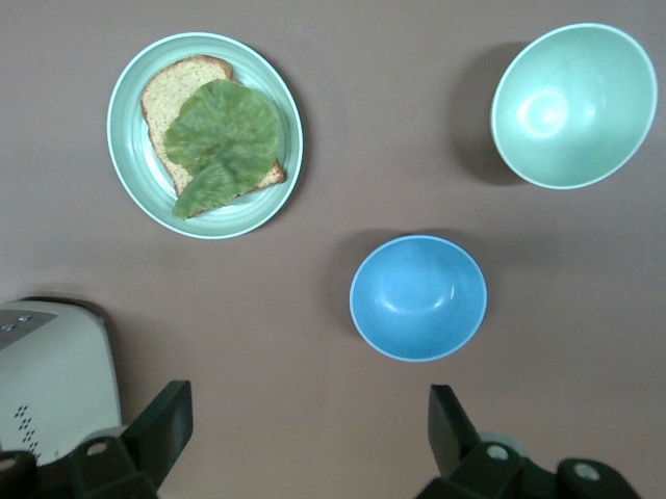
### Need to know if the surface at (512, 200) is further from the camera than the surface at (158, 344).
No

### I'd like the distance from the camera to the surface at (475, 167).
~41.4 centimeters

### Based on this photo, what's the distance between the surface at (475, 167) and the surface at (607, 209)?
~14.6 centimeters

### Give me the range from the camera to the surface at (321, 62).
~39.5 centimeters

### How far would I have to move to get from the surface at (157, 241) to the surface at (321, 62) in a straight line?
~26.5 centimeters

